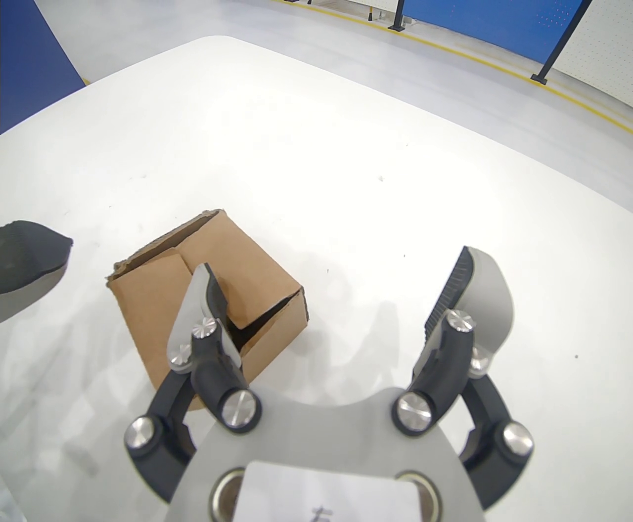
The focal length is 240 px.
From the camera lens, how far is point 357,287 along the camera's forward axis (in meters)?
0.22

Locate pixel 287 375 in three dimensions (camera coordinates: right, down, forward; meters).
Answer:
(-0.024, 0.098, 0.176)

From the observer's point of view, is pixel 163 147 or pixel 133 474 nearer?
pixel 133 474

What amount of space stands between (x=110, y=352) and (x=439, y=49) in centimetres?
308.8

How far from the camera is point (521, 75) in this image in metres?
1.99

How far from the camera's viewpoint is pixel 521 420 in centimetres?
16.7

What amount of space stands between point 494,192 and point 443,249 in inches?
4.92

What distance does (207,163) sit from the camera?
0.943 ft

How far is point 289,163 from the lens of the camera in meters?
0.29

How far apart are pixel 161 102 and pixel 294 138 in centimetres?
22.8

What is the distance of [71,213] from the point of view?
9.42 inches

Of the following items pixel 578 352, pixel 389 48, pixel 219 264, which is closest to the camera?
pixel 219 264

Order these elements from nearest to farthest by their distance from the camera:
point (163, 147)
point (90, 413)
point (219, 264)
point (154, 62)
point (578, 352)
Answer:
1. point (219, 264)
2. point (90, 413)
3. point (578, 352)
4. point (163, 147)
5. point (154, 62)

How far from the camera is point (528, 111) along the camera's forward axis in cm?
166.6

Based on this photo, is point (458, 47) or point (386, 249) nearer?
point (386, 249)

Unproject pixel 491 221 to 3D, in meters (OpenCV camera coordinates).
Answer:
(0.195, -0.029, 0.265)

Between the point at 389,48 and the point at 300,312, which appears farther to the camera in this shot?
the point at 389,48

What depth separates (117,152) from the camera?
0.29m

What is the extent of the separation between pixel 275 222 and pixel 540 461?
0.29 metres

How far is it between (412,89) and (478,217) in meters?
1.93

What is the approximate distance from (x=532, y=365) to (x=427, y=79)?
2281 millimetres

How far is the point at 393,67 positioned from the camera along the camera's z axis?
6.278 feet

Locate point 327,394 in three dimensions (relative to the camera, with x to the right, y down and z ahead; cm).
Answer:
(0.6, 10.9, 17.2)
